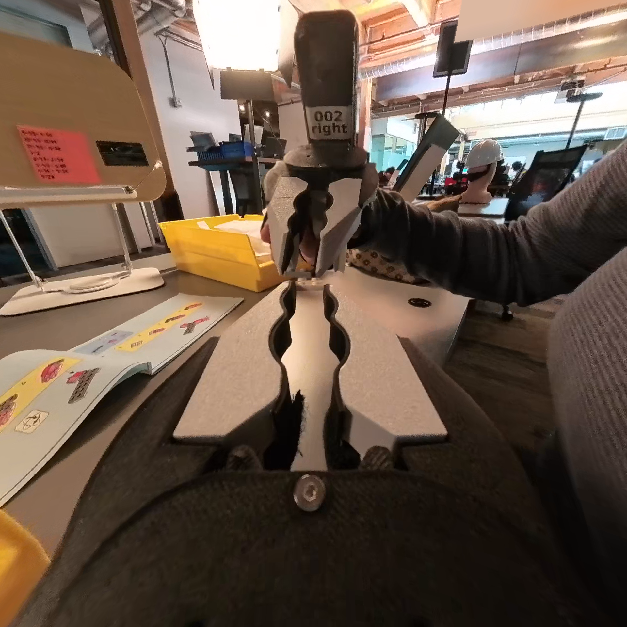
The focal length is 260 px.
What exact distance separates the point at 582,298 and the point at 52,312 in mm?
629

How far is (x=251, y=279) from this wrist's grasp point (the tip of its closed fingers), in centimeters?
32.3

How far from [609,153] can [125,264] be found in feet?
2.422

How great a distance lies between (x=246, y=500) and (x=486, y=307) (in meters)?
2.386

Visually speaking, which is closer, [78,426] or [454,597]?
[454,597]

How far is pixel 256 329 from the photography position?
9.9 cm

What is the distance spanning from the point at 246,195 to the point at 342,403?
312.3 cm

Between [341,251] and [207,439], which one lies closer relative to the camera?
[207,439]

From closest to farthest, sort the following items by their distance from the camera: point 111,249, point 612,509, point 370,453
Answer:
1. point 370,453
2. point 612,509
3. point 111,249

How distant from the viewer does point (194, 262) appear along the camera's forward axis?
1.777 ft

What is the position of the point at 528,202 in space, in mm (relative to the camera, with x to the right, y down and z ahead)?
(1447, -747, 1772)

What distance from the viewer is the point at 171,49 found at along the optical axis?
3.966m

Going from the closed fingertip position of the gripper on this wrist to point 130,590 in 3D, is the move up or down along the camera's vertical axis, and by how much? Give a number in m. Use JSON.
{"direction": "down", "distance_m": 0.056}

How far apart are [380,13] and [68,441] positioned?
6258 millimetres

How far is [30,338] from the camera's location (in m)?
0.333

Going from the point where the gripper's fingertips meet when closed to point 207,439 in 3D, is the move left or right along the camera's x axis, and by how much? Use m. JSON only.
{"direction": "left", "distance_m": 0.026}

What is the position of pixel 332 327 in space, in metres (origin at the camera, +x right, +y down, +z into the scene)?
(0.008, 0.006, 0.108)

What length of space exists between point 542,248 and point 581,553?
279 millimetres

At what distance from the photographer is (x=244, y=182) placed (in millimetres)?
2691

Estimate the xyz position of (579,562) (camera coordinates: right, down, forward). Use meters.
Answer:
(0.157, 0.147, 0.155)

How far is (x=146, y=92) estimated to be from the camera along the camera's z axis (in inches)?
92.57

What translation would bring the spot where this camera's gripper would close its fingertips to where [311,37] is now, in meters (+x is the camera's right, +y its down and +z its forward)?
(-0.002, -0.173, 0.027)

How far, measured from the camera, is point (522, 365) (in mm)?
1363

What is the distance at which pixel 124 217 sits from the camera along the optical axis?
3589 millimetres

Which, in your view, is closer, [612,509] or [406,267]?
[612,509]

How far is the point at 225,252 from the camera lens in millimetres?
462

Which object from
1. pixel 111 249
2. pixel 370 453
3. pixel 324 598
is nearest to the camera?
pixel 324 598
